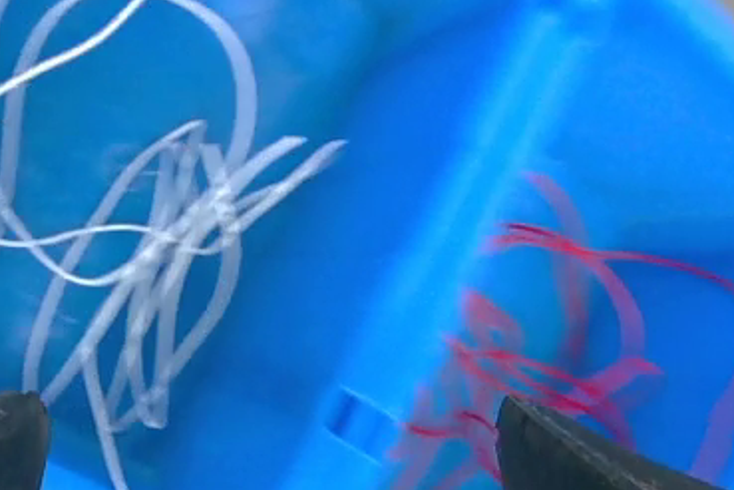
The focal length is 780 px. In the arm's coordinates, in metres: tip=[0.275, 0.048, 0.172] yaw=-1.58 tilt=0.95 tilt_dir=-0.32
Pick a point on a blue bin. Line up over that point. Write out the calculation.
Blue bin: pixel (448, 2)
Where the gripper would land: (112, 369)
Offset right in the image ≈ 0.109 m
Offset up in the image ≈ 0.132 m
Image right, in the arm's axes = (cos(yaw), sin(yaw)) = (cos(-1.58), sin(-1.58)) = (-0.009, -1.000)
Image up, in the arm's axes = (-sin(yaw), cos(yaw)) = (1.000, -0.009)
Move = offset right × image right + offset up × image up = 0.109 × (-0.009, -1.000) + 0.132 × (1.000, -0.009) = (0.131, -0.110) m
Target = tip + move = (0.275, 0.048) + (0.131, -0.110) = (0.406, -0.062) m
Length of the move = √(0.131² + (-0.110)²) = 0.171 m
Lined up before moving (within 0.02 m)? 0.171 ≥ 0.02, so no
